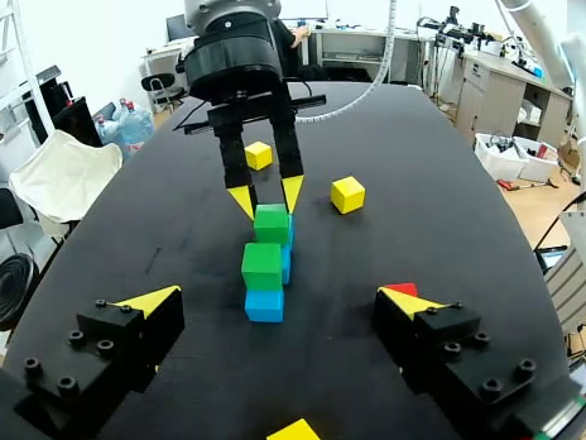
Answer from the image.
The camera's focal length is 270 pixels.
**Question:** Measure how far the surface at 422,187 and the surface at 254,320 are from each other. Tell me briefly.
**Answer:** It comes to 11.6 in.

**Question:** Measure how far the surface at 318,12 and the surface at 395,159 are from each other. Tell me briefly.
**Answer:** It comes to 106.7 in.

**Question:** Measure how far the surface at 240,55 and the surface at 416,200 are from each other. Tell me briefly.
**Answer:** It comes to 11.6 in.

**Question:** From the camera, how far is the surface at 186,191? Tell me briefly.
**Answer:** It's about 14.8 in away.

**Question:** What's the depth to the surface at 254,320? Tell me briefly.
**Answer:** The depth is 9.1 in.

